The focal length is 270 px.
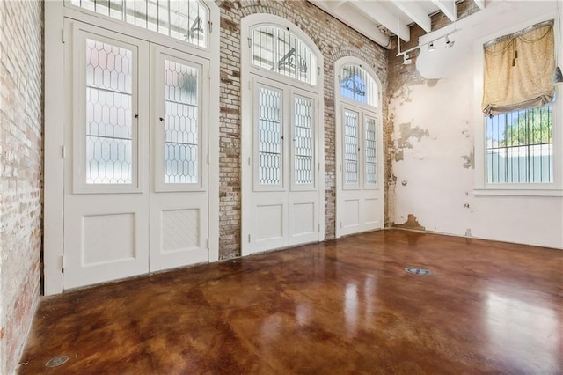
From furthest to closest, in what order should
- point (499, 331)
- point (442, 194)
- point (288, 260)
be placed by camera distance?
point (442, 194)
point (288, 260)
point (499, 331)

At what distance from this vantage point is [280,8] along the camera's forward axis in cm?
432

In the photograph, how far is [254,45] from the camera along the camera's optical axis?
414 cm

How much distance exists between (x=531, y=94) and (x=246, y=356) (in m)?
5.64

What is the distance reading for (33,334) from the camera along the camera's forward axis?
187 cm

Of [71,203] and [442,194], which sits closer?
[71,203]

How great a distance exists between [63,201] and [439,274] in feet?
13.3

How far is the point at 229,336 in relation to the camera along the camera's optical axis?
182 cm

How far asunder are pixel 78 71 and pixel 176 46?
1.12 m

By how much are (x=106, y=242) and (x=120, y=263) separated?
0.28 m

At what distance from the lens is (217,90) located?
3.64 m

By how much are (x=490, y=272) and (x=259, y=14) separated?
15.2 feet

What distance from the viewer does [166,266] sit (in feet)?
10.7

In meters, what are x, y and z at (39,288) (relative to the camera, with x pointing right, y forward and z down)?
(-2.23, 2.47, 0.93)

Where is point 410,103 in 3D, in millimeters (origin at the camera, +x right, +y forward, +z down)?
(2888, 6020, -1883)

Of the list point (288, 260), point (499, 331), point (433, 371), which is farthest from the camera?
point (288, 260)

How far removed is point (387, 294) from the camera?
2529mm

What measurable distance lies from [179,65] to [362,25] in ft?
13.6

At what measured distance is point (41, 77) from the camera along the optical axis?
8.29 ft

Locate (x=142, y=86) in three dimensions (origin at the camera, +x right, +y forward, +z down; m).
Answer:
(-1.59, 3.06, -1.15)

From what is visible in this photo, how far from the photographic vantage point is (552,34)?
418 cm

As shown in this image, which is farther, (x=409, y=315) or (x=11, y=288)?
(x=409, y=315)

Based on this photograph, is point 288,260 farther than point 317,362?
Yes
